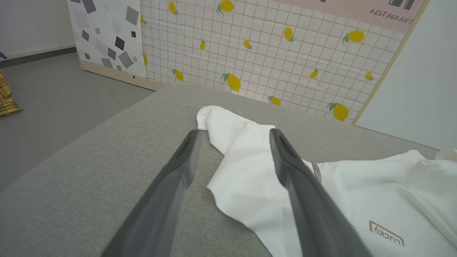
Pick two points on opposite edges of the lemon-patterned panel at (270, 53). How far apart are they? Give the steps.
Physical size ≈ 123.7 cm
Edge pixels: (142, 26), (380, 76)
Size in the image = √((380 − 142)² + (76 − 26)²) = 243 px
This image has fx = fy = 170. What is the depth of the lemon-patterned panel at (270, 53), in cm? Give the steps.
Depth = focal length × physical size ÷ size in the image = 170 × 123.7 ÷ 243 = 86.5 cm
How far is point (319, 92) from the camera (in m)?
0.892
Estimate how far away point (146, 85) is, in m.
1.148
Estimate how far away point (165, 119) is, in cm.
32.8
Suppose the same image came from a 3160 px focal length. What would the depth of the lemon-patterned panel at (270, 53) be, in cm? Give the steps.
Depth = focal length × physical size ÷ size in the image = 3160 × 123.7 ÷ 243 = 1608.6 cm
